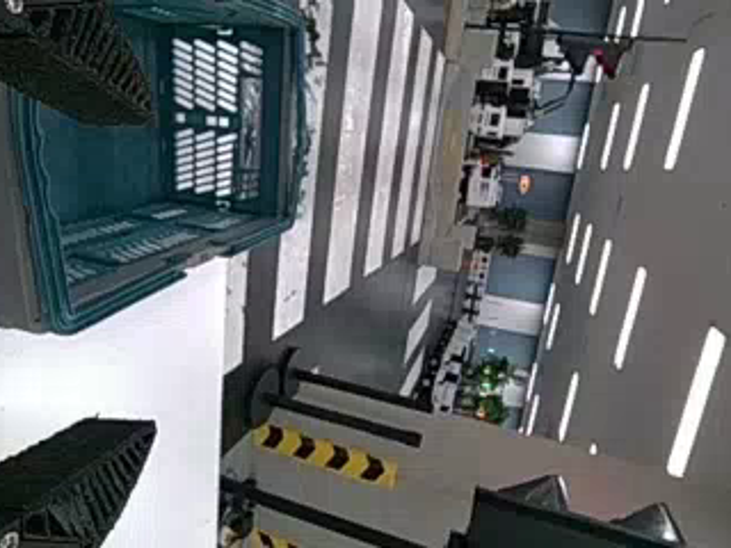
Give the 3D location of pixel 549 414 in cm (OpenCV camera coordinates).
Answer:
(363.0, 278.7, 997.1)

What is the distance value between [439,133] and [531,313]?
9.453m

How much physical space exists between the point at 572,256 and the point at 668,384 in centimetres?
762.6

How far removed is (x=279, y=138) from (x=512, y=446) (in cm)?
286.8

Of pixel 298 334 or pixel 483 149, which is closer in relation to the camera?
pixel 298 334

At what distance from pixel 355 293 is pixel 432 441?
5.250ft

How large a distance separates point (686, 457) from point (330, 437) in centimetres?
282.8

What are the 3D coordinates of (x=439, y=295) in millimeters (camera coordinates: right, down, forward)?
(1483, 436, 10085)

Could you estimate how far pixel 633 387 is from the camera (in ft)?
17.730

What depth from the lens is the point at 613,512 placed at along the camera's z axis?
2.449m

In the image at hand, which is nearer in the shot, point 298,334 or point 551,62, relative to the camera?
point 298,334

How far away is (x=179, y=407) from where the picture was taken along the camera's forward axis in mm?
647

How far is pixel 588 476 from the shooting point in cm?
274.4

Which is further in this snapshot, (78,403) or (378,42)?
(378,42)

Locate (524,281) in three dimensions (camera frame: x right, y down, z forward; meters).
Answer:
(4.590, 0.230, 14.604)

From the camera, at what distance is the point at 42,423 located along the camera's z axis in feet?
1.448

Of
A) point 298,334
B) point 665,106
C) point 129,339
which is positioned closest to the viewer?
point 129,339

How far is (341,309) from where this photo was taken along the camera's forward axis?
12.737 ft

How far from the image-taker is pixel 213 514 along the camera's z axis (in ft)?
2.600

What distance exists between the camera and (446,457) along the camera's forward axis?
2.747 m

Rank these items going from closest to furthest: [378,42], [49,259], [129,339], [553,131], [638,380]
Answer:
[49,259]
[129,339]
[378,42]
[638,380]
[553,131]

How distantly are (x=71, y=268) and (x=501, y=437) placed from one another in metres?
3.062

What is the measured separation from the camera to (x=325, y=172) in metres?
3.024
